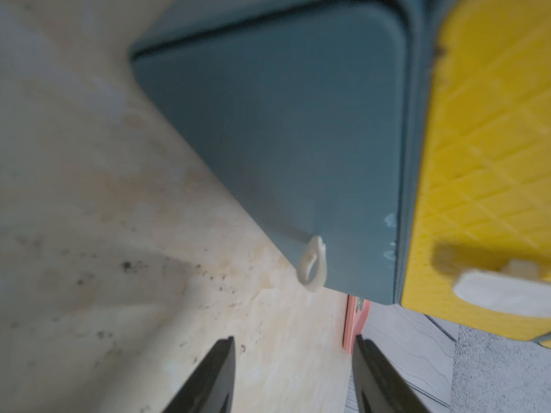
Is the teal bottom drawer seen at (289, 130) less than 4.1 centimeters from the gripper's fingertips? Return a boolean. False
